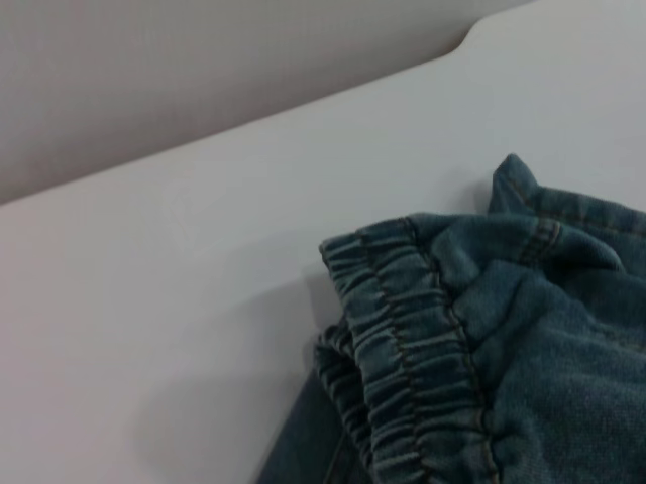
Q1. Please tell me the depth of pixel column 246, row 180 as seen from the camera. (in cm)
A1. I'd estimate 35.8 cm.

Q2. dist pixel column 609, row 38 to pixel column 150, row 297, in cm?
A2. About 38.2 cm, straight-line.

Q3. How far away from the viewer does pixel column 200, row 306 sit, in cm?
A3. Its depth is about 30.5 cm.

